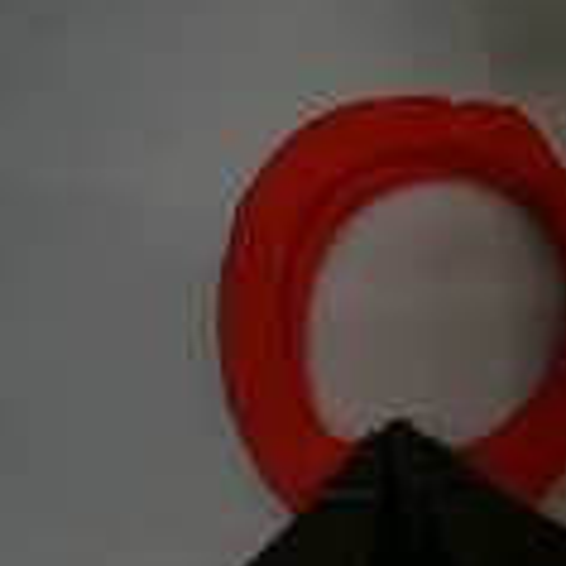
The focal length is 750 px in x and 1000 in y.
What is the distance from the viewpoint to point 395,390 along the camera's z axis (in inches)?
5.77

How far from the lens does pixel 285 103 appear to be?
173 millimetres

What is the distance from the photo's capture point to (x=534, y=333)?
0.147 metres

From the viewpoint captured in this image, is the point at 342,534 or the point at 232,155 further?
the point at 232,155

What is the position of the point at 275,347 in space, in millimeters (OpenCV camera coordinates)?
(-1, 9, 145)

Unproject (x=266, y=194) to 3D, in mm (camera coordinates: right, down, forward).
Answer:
(-3, -13, 155)

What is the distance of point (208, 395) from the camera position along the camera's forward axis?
0.500 feet

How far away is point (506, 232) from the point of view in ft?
0.508

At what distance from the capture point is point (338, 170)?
0.155 metres

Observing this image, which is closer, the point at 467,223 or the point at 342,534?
the point at 342,534

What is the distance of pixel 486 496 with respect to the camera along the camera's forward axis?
11.2 centimetres

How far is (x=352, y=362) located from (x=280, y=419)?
0.060 feet

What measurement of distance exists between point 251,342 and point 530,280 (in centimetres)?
5.8

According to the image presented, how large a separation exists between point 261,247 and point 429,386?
3.9 cm

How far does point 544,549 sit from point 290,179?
82 mm

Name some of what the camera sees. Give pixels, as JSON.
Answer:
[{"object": "red dough ring", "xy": [424, 275]}, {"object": "white cutting board", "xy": [98, 467]}]

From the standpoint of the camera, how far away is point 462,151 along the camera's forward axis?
15.5 cm
